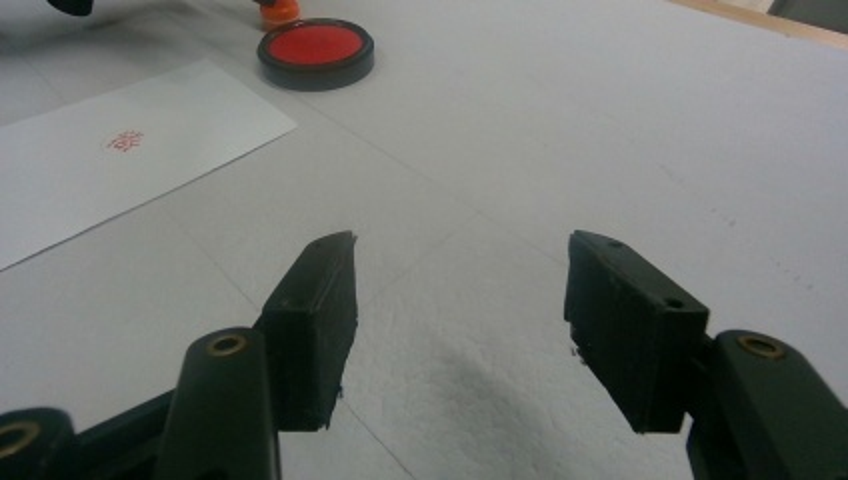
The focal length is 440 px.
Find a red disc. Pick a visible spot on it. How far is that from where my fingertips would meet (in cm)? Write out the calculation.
Where the fingertips would meet: pixel (457, 264), depth ≈ 11.2 cm
Red disc: pixel (313, 45), depth ≈ 25.9 cm
Ahead = object depth - fingertip depth = 25.9 - 11.2 = 14.7 cm
Right of the fingertips ≈ -7.5 cm
Down from the fingertips ≈ -12.3 cm
Straight-line distance = sqrt(ahead^2 + right^2 + down^2) = sqrt(14.7^2 + (-7.5)^2 + (-12.3)^2) = 20.6 cm
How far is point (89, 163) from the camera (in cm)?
20.1
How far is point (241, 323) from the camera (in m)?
0.15
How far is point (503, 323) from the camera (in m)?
0.15
